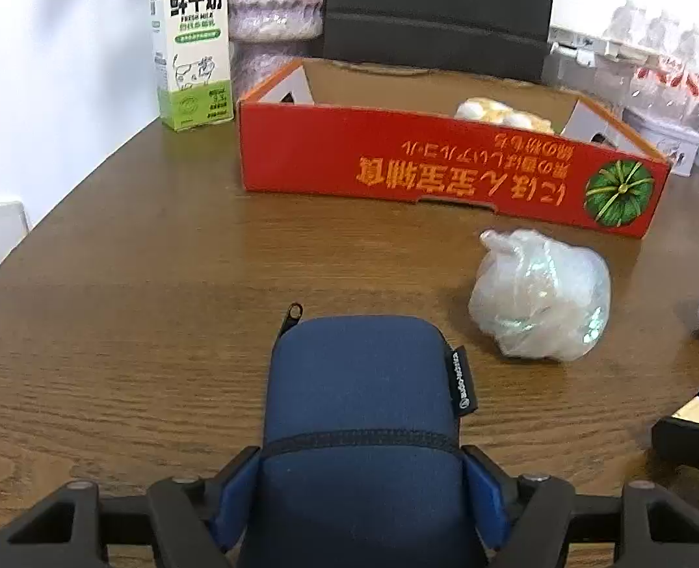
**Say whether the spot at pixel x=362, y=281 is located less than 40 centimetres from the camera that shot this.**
Yes.

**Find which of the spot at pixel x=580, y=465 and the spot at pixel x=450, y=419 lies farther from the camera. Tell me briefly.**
It's the spot at pixel x=580, y=465.

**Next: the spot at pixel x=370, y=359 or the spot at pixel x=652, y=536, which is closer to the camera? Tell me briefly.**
Looks like the spot at pixel x=652, y=536.

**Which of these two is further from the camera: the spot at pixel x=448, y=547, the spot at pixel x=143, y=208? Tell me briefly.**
Looks like the spot at pixel x=143, y=208.

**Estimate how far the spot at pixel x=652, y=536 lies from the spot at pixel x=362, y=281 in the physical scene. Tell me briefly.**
Just about 20.9 centimetres.

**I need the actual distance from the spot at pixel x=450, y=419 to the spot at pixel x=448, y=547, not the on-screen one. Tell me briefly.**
That's roughly 4.2 centimetres.

